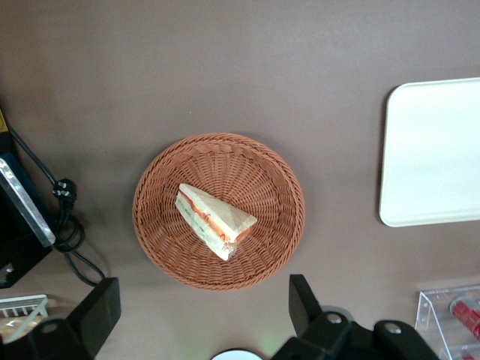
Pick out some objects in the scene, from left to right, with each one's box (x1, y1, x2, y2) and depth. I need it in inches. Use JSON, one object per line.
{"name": "black electronic device", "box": [0, 111, 56, 288], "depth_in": 19.3}
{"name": "white plastic basket", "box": [0, 295, 48, 344], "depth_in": 23.1}
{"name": "brown wicker basket", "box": [133, 133, 304, 290], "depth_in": 20.1}
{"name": "wrapped sandwich", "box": [176, 184, 257, 261], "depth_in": 17.3}
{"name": "white tray", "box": [380, 78, 480, 226], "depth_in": 21.1}
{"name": "clear plastic box", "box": [415, 285, 480, 360], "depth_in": 26.1}

